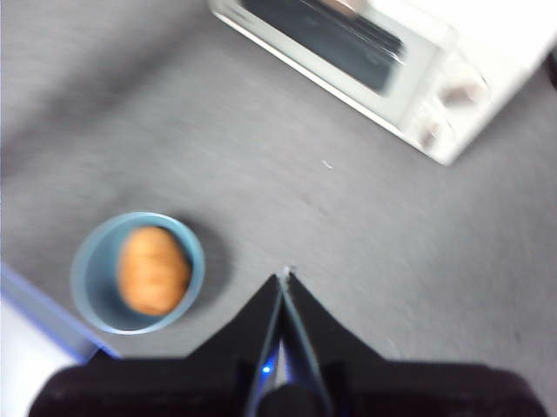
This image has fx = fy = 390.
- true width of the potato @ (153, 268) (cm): 7.1
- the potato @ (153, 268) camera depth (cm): 38.2
